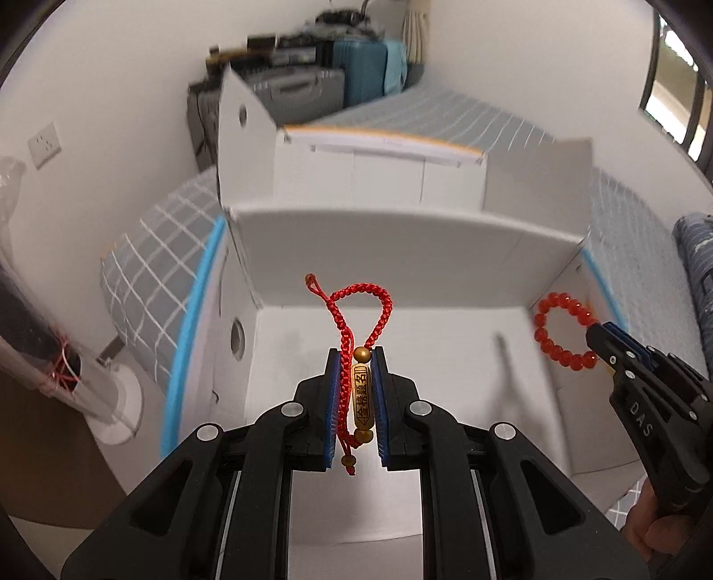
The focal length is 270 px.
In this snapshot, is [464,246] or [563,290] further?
[563,290]

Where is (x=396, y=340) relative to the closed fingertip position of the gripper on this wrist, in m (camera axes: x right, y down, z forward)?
(0.040, 0.010, 0.130)

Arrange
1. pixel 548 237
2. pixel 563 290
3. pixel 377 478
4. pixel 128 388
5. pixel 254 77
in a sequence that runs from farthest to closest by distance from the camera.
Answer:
pixel 128 388
pixel 254 77
pixel 563 290
pixel 548 237
pixel 377 478

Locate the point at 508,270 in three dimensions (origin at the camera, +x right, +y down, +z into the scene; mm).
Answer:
(151, -23, 240)

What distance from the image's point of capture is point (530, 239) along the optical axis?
0.208 meters

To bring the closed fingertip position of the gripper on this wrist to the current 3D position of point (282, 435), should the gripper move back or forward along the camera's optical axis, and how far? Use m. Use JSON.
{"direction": "back", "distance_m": 0.069}

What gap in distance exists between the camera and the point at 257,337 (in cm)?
24.7

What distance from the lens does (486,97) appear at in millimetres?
855

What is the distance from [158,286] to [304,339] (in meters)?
0.196

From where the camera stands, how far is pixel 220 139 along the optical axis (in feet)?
0.512

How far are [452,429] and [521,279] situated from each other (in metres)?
0.246

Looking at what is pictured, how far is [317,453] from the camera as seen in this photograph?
61mm

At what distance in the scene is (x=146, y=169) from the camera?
1.838 feet

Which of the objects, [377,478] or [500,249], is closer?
[377,478]

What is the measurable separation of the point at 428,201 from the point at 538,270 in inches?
8.59

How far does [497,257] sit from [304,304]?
190 millimetres

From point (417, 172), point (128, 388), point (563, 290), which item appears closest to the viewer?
point (563, 290)

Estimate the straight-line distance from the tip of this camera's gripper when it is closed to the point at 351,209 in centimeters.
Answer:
10.5

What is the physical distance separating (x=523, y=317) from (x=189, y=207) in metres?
0.485

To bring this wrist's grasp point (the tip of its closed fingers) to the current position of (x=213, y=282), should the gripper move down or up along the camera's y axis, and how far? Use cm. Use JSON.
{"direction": "up", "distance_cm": 4.2}

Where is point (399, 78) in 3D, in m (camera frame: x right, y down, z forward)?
(0.181, -0.873, 0.851)

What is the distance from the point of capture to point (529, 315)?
295 mm

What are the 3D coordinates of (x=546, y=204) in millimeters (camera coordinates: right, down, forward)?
(235, -110, 264)

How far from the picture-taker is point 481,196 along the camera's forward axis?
41.0 cm

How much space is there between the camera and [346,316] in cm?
27.0

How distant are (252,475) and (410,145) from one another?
435 mm

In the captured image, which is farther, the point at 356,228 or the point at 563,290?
the point at 563,290
